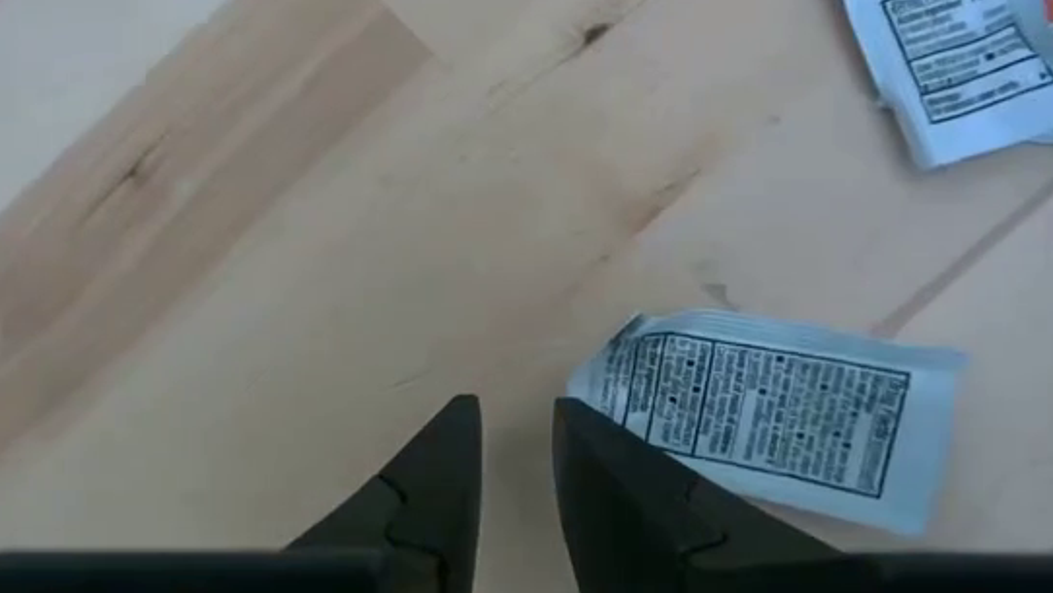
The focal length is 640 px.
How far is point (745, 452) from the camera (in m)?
0.110
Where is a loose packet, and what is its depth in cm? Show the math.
Position in the image: (768, 415)
Edge pixels: (571, 380), (948, 445)
Size in pixels = √((948 - 571)² + (445 - 380)²) = 383 px
Real size ≈ 6.4 cm
Distance from the camera = focal length × real size / size in pixels = 640 × 6.4 / 383 = 10.7 cm
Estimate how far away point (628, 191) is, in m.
0.114
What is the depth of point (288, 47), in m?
0.121
